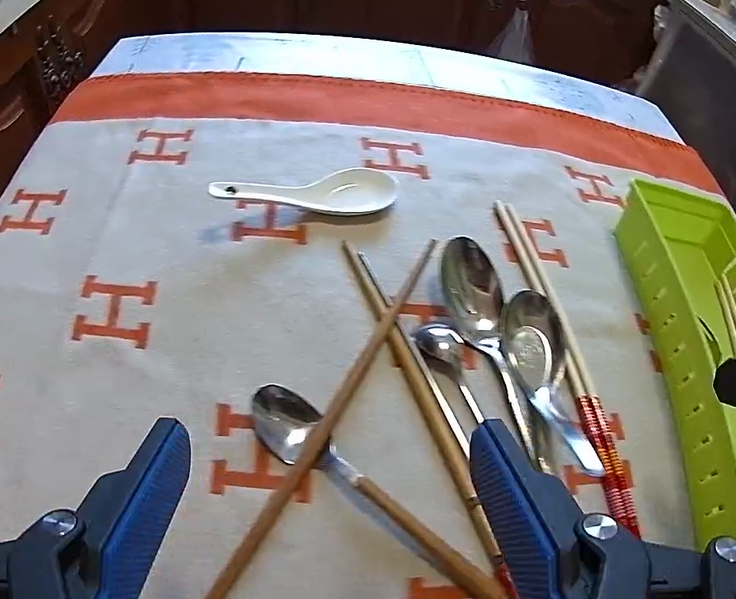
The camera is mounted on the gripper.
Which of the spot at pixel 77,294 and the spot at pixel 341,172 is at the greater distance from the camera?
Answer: the spot at pixel 341,172
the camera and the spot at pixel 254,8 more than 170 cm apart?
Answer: no
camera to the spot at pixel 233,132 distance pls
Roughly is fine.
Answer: 35 cm
